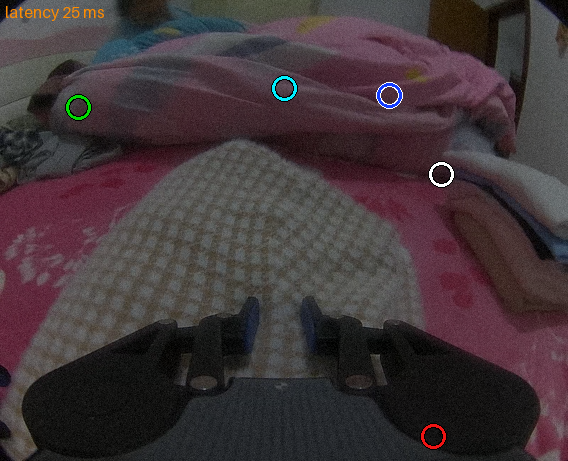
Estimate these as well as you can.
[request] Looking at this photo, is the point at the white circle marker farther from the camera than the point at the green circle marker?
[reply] yes
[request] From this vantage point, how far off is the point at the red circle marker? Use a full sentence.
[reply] As far as I can tell, the point at the red circle marker is 4 cm from the camera.
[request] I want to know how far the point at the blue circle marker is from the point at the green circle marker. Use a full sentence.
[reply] The distance from the point at the blue circle marker to the point at the green circle marker is 58 cm.
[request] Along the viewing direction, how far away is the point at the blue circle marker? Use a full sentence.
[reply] The distance between the lens and the point at the blue circle marker is 38 cm.
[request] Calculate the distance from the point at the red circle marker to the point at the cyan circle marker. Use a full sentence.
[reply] The real-world distance between the point at the red circle marker and the point at the cyan circle marker is approximately 41 cm.
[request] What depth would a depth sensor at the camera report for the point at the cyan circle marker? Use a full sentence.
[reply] Relative to the camera, the point at the cyan circle marker sits at a depth of 34 cm.
